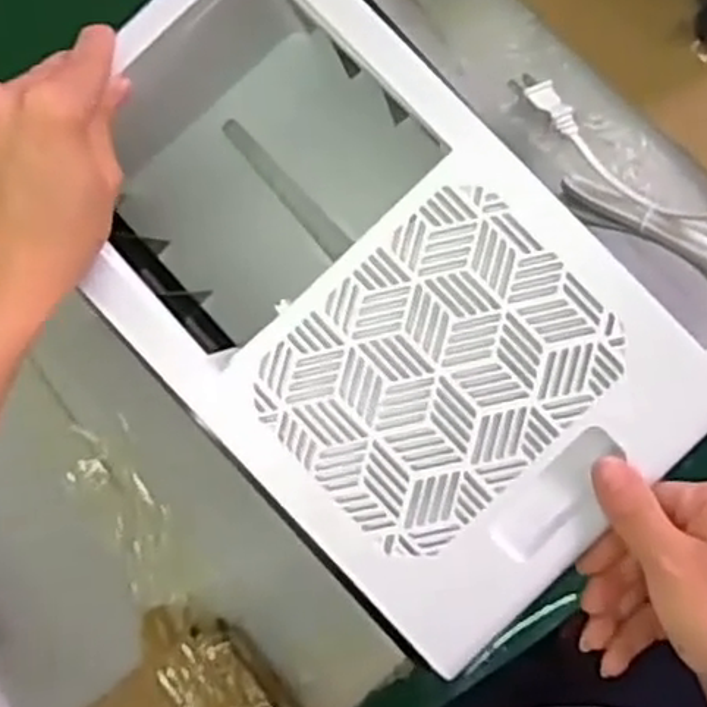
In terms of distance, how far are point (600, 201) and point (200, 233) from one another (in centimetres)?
25.5

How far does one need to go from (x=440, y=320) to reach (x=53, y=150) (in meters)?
0.192

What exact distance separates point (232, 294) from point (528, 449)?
0.245 meters

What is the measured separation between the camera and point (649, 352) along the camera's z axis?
0.461 metres

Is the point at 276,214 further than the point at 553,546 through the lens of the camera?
Yes

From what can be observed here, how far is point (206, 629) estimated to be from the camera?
24.74 inches

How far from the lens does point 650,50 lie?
631 mm

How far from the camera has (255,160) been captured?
62.3 centimetres

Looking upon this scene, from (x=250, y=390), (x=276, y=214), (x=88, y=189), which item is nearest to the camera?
(x=88, y=189)

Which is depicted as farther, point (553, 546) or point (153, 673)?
point (153, 673)

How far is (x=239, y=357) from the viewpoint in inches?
19.08

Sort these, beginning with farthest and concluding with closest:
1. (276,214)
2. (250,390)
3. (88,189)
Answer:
(276,214) → (250,390) → (88,189)

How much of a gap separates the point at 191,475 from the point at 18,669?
0.170 m

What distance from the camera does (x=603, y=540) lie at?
1.545 ft

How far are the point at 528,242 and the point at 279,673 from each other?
0.341 metres

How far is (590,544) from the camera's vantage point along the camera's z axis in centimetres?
46.6

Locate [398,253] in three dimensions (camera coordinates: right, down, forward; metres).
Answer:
(0.022, -0.049, 0.471)

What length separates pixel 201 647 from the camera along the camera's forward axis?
61.9cm

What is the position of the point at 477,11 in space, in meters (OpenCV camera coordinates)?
(0.079, -0.220, 0.602)

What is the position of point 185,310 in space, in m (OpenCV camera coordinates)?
(-0.106, -0.028, 0.627)

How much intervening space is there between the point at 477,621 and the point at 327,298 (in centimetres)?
17.1

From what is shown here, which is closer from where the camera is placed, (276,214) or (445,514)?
(445,514)

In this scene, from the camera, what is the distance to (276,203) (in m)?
0.621
